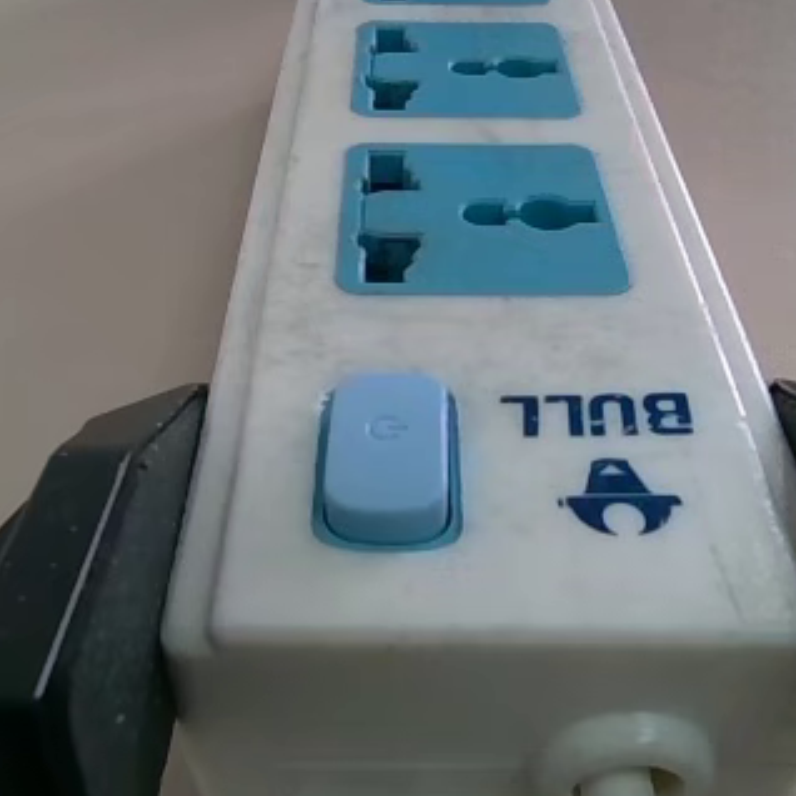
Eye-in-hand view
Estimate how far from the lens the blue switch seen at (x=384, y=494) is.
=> Roughly 0.081 metres.
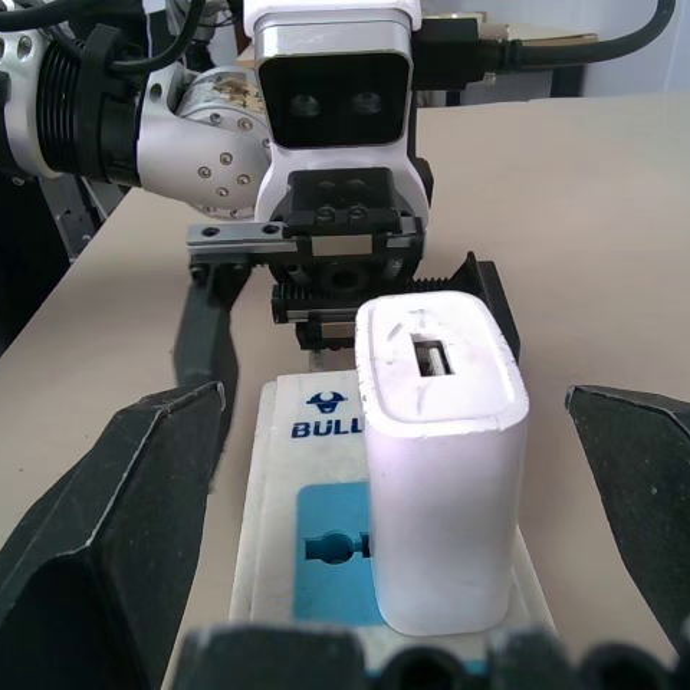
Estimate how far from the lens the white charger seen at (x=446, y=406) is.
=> Roughly 0.093 metres.
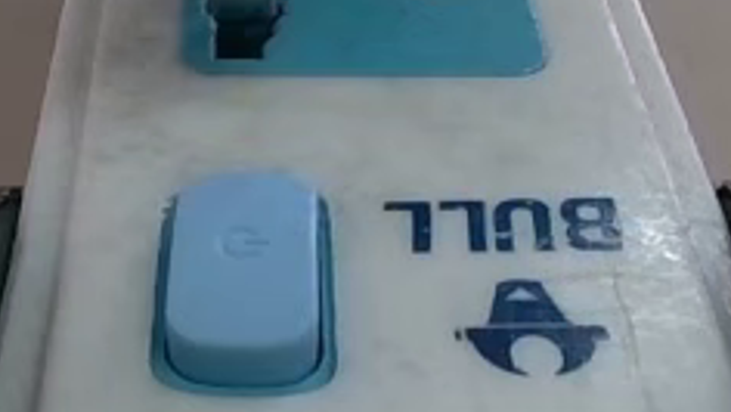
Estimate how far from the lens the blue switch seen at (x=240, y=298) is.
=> Roughly 0.087 metres.
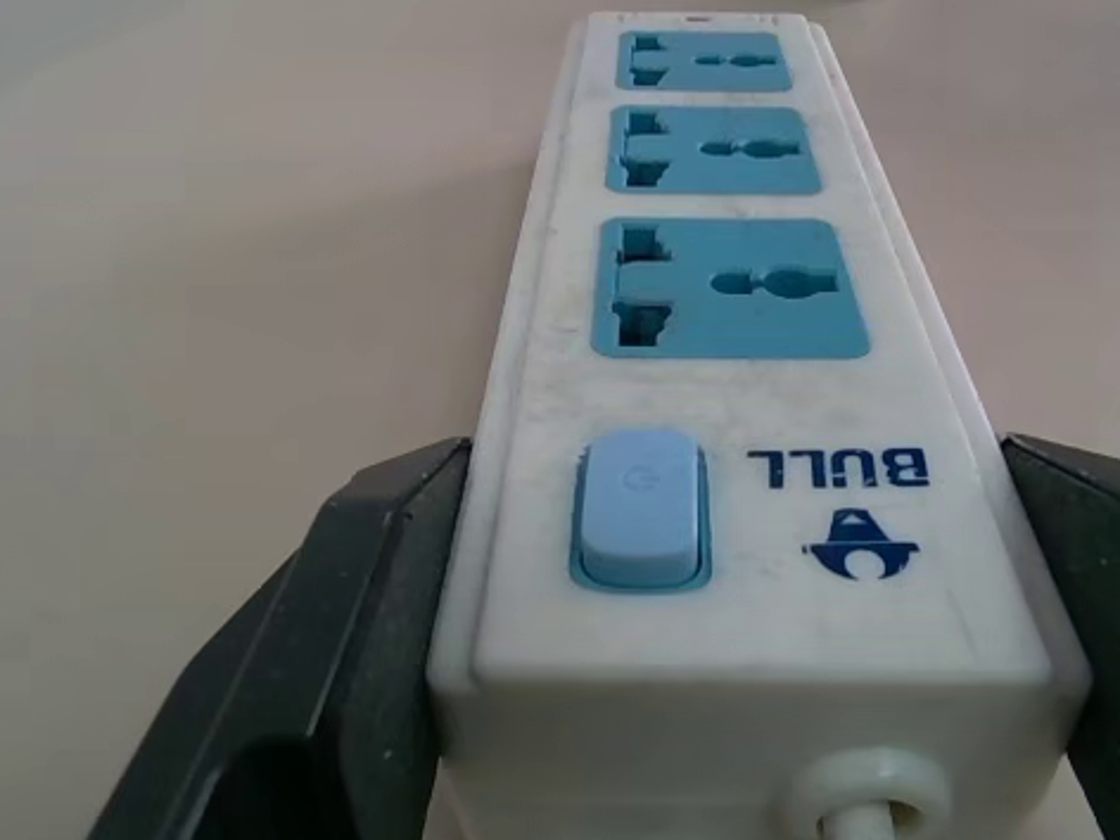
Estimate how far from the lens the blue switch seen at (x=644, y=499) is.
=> Roughly 0.086 metres.
